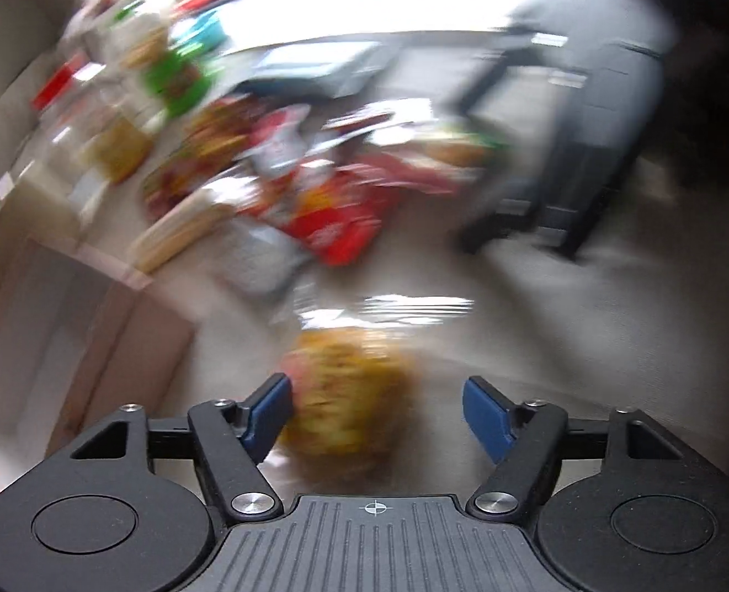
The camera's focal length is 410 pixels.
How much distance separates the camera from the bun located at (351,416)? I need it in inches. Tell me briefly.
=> Looks like 5.6 inches.
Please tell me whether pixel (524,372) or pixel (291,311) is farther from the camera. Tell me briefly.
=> Probably pixel (291,311).
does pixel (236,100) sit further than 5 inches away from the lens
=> yes
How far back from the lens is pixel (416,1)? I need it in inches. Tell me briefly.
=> Close to 57.6 inches.
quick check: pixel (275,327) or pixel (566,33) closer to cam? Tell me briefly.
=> The nearer one is pixel (566,33).
